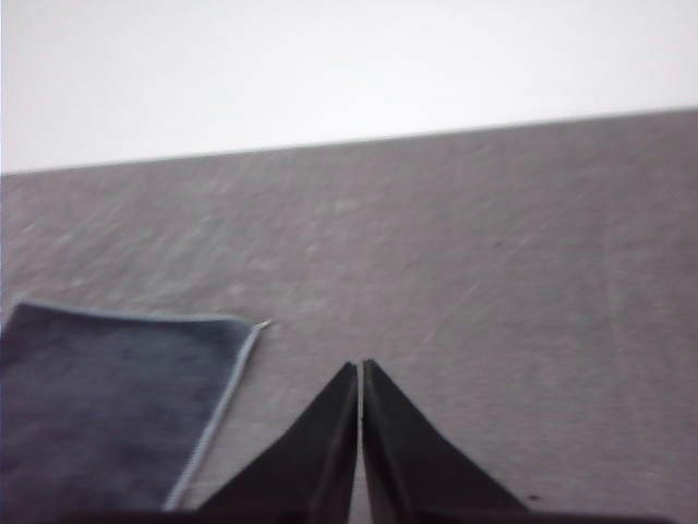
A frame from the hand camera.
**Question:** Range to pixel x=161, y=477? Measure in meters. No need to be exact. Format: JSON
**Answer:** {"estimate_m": 0.32}

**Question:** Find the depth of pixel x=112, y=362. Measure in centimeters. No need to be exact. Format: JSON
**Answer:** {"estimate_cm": 42}

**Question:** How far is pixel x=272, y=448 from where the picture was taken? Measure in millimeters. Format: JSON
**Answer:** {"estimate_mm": 83}

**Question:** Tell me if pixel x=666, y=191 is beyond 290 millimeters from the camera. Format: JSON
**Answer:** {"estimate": true}

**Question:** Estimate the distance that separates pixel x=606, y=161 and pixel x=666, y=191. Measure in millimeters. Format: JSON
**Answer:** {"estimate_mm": 86}

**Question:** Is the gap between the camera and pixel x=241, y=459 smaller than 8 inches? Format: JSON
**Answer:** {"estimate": false}

